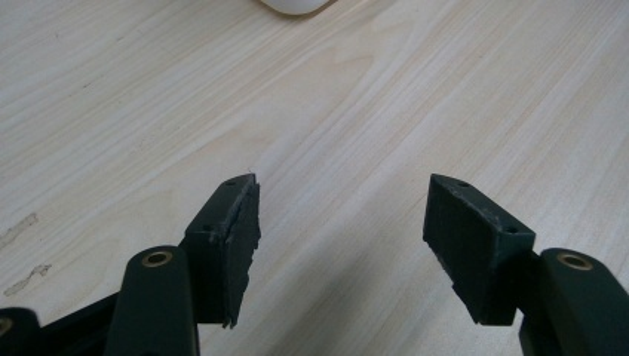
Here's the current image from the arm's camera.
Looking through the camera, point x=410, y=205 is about 14.8 cm away.
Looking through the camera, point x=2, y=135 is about 16.9 cm away.
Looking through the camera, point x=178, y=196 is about 15.2 cm away.
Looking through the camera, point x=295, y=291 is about 13.3 cm away.
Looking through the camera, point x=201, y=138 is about 16.7 cm away.
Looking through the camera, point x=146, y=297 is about 5.7 cm away.
